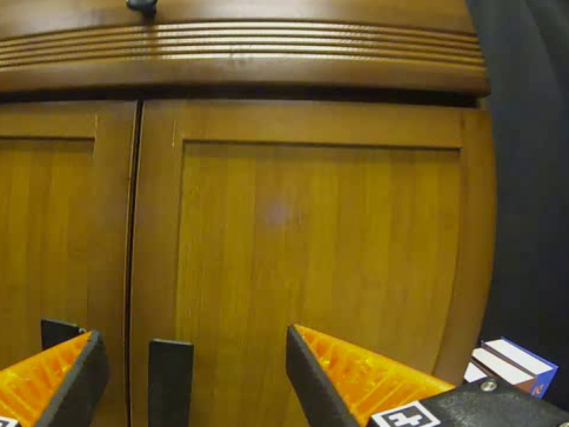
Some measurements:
camera-to-point [129, 272] distance - 27.4 cm.
measured distance point [233, 180] to point [6, 27] - 28.6 cm.
sensor-to-point [421, 111] distance - 27.9 cm.
distance from camera to point [6, 27] - 24.6 cm.
